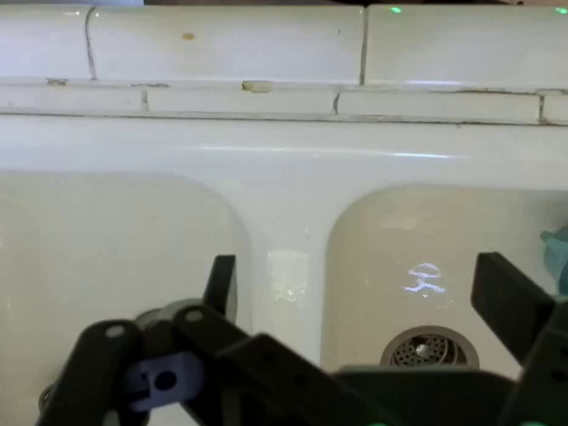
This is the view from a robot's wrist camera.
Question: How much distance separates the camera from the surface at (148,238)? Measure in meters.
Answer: 0.500 meters

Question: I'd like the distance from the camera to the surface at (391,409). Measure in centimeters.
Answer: 8.6 centimeters

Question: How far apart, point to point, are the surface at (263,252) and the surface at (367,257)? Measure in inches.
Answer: 9.1 inches

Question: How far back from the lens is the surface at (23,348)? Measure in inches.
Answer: 21.7 inches

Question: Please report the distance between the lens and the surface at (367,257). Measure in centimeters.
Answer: 52.4 centimeters

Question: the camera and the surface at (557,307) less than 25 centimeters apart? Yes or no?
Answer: Yes

